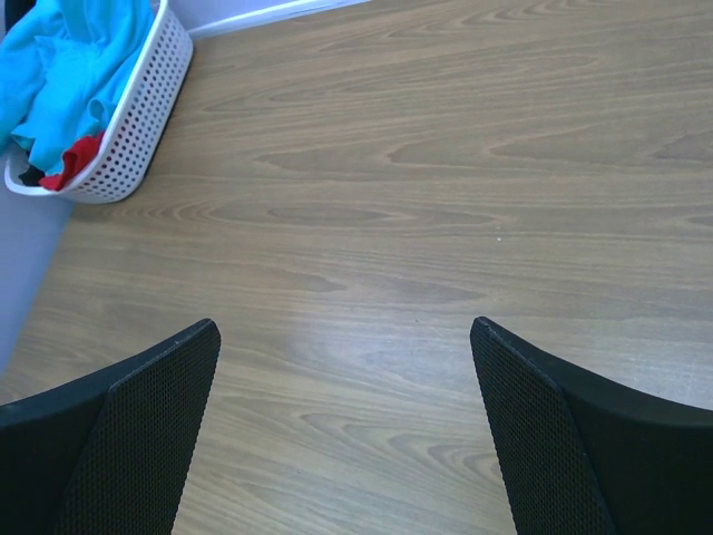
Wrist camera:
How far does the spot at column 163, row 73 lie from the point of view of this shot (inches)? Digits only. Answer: 25
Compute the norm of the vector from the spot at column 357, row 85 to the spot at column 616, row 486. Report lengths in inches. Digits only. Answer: 21
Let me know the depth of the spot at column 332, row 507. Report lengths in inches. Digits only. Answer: 15
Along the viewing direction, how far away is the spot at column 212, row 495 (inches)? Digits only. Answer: 17
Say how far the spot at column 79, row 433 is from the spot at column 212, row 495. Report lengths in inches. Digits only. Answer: 16
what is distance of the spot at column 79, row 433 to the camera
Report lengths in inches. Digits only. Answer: 3
